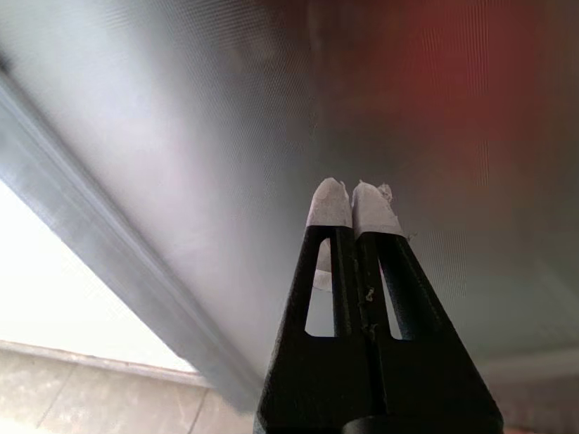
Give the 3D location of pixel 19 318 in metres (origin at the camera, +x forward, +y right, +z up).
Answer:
(1.563, -0.904, -0.341)

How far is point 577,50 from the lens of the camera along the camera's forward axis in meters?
0.26

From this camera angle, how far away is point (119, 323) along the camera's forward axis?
1307 mm

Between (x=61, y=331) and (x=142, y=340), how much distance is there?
14.29 inches

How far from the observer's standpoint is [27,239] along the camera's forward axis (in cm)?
107.3

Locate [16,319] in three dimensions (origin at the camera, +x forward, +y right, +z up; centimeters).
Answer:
(158.9, -92.8, -34.9)

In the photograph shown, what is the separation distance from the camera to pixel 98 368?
1.67 meters

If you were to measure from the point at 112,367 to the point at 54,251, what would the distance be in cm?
70.0

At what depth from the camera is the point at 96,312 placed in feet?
4.24

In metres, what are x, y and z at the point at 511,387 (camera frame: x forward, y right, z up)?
(0.546, 0.272, -0.209)

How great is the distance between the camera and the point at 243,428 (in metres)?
1.34

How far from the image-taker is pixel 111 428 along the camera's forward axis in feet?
4.90

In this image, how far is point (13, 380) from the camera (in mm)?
1774

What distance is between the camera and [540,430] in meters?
0.61
